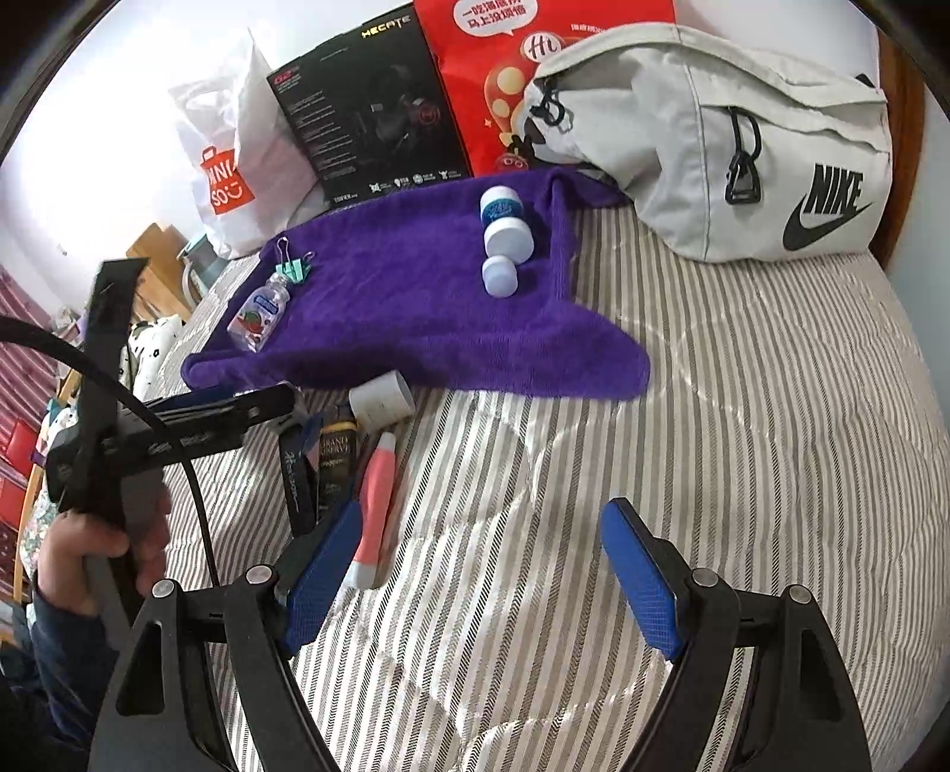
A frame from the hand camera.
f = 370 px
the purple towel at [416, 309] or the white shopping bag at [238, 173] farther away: The white shopping bag
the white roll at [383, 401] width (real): 35 millimeters
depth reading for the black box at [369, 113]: 301 millimeters
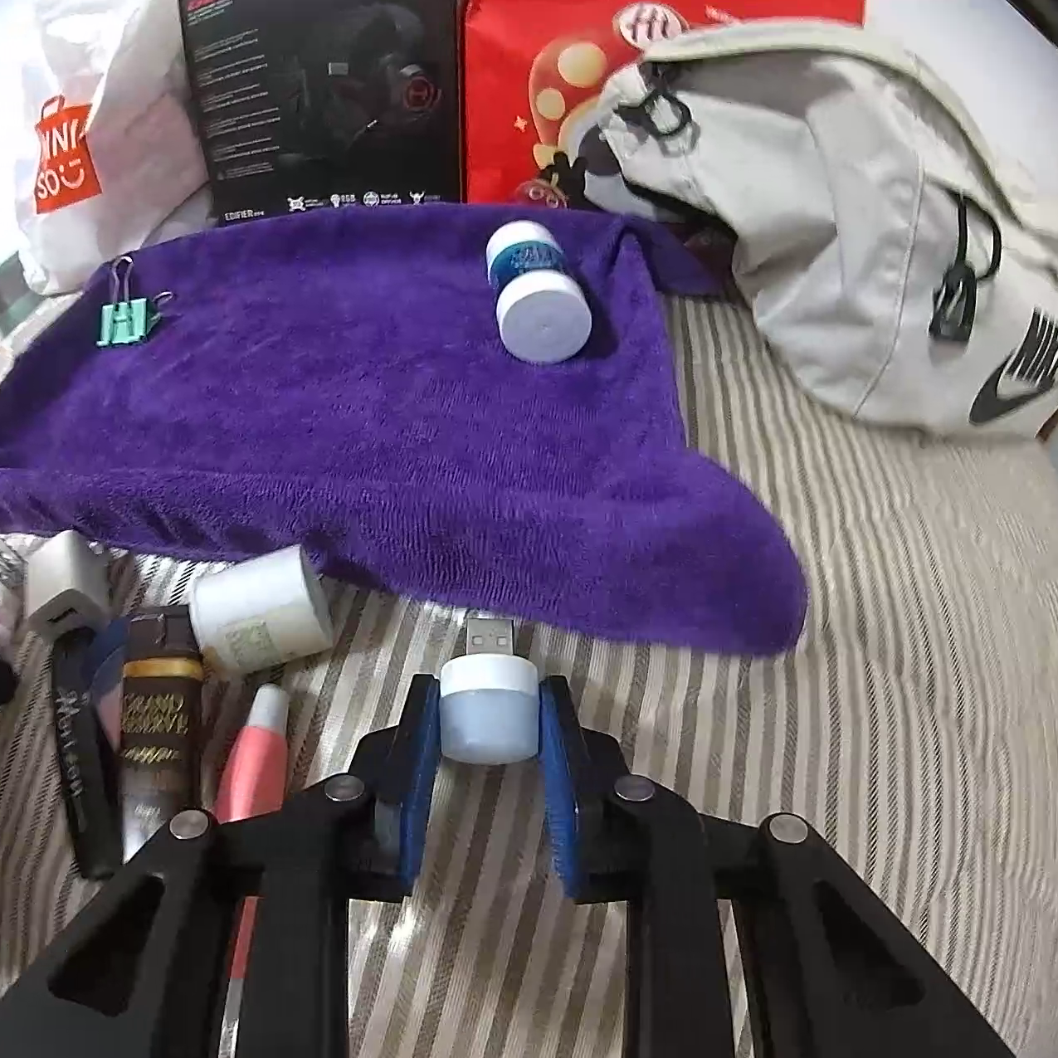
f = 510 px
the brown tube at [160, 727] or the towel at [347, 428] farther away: The towel
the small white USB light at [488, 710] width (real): 22 millimeters
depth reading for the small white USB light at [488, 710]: 108 millimeters
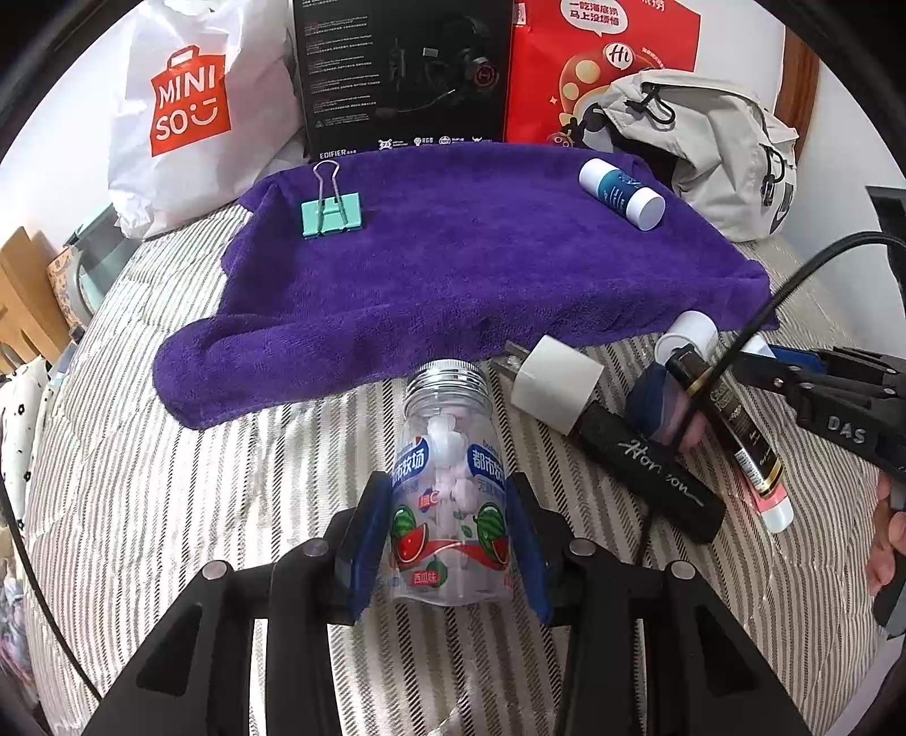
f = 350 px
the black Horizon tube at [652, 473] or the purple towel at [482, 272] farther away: The purple towel
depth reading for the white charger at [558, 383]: 125 millimeters
